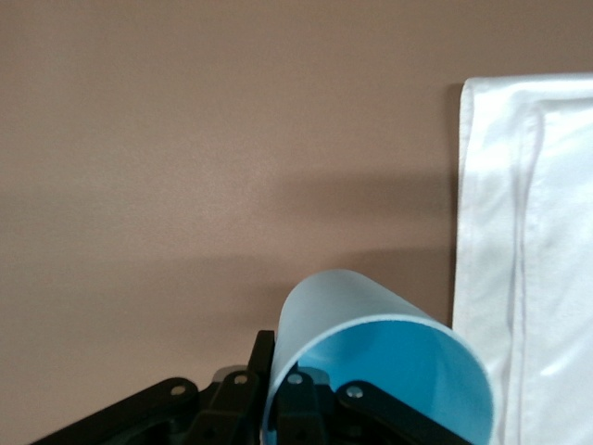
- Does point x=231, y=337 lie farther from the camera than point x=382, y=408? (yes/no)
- Yes.
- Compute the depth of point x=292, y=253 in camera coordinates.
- Approximately 25.7 centimeters.
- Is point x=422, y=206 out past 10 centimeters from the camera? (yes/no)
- Yes.
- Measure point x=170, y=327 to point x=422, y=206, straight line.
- Approximately 20.3 centimeters.
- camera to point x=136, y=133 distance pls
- Approximately 25.4 centimeters.
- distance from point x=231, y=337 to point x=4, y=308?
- Approximately 17.3 centimeters.
